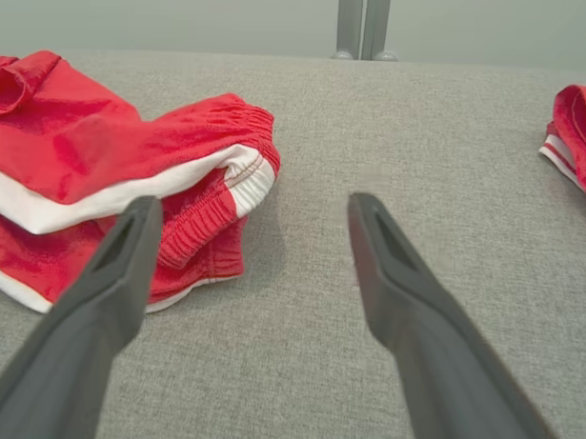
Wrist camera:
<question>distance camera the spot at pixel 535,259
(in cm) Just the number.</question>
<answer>26</answer>
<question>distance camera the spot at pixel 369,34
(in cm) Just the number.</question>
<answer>72</answer>
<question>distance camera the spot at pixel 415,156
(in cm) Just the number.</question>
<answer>32</answer>
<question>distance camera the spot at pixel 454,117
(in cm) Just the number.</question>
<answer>36</answer>
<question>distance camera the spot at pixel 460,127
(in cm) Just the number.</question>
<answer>35</answer>
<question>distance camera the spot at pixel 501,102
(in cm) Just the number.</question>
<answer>38</answer>
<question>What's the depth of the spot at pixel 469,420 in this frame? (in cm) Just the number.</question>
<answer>7</answer>
